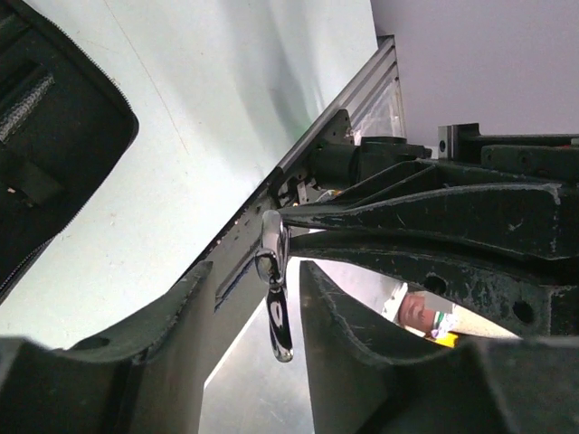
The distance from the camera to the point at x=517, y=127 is 690 millimetres.
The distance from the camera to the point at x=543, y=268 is 130 millimetres.
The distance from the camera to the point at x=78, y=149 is 253 millimetres.
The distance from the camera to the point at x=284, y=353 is 145 millimetres.
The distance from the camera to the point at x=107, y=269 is 316 millimetres.
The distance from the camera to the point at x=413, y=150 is 436 millimetres.
